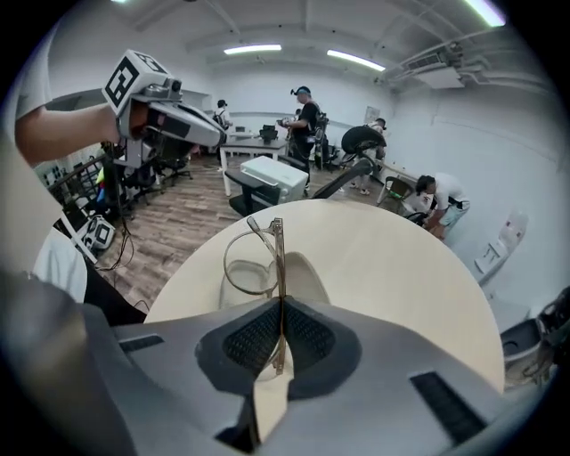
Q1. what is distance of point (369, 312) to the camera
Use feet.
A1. About 0.7 feet.

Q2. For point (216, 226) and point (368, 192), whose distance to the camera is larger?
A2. Point (368, 192).

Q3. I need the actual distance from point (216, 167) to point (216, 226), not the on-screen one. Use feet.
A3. About 6.9 feet.

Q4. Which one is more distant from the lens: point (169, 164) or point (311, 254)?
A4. Point (169, 164).

